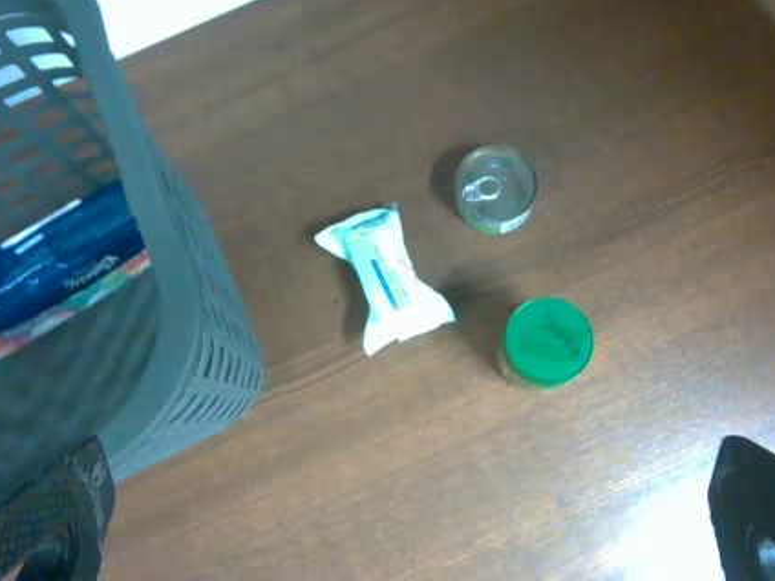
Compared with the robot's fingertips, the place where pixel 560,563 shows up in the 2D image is lower.
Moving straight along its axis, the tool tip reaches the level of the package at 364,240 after 41.0 cm.
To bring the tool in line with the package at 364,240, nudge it left.
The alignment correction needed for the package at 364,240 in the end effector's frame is 4.6 cm left and 13.8 cm down.
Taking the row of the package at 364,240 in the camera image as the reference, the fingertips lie below it.
